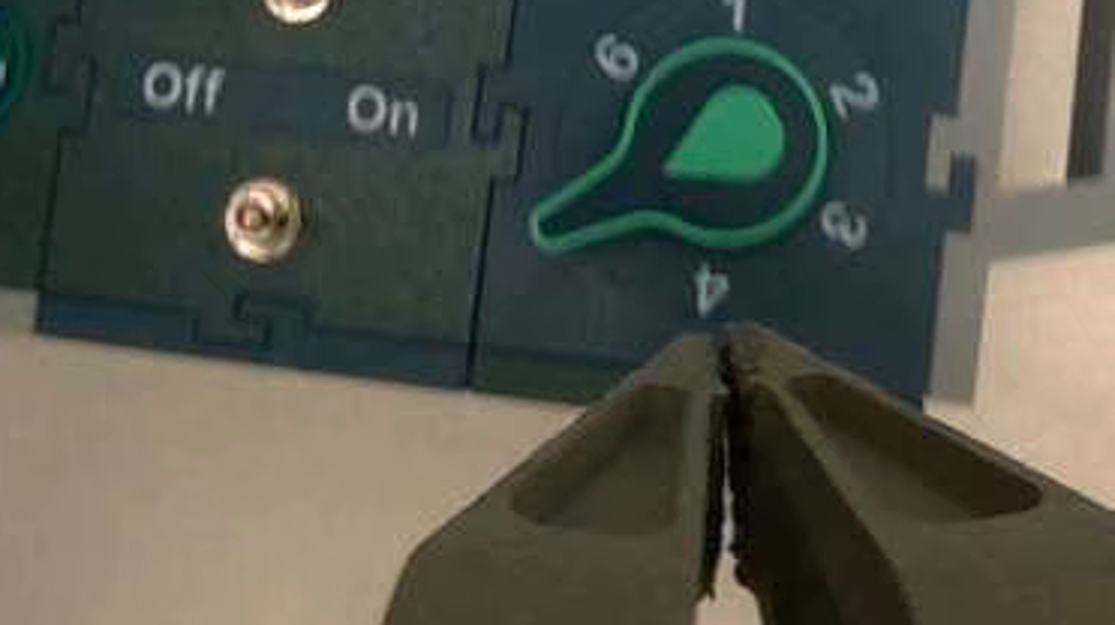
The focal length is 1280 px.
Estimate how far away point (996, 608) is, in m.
0.077
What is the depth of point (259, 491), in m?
0.363
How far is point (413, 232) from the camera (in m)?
0.280
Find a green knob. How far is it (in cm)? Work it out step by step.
Pixel: (707, 154)
Edge pixels: (678, 50), (681, 239)
Span in pixels = sqrt((681 - 678)**2 + (239 - 50)**2) = 189 px
Real span ~ 3.8 cm
Distance from the camera = focal length * real span / span in pixels = 1280 * 3.8 / 189 = 25.7 cm
